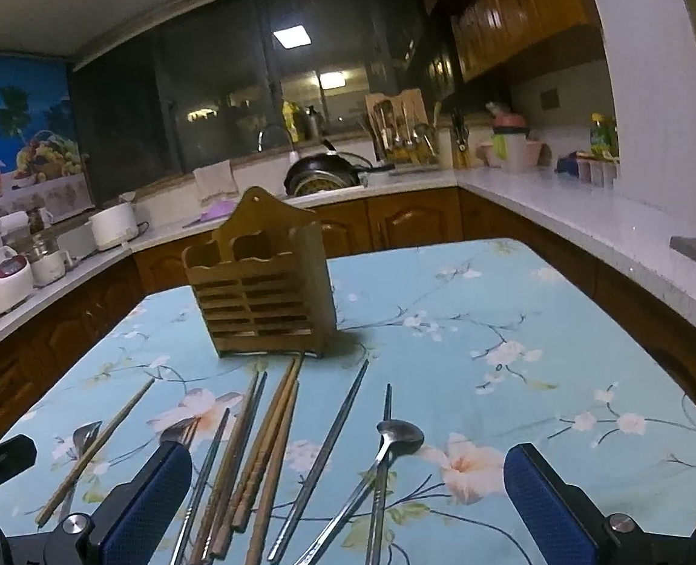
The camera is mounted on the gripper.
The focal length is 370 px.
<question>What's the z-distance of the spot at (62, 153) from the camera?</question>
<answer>175.0 centimetres</answer>
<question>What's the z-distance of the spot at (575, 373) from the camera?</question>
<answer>27.4 centimetres</answer>
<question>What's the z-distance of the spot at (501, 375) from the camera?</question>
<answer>29.7 centimetres</answer>
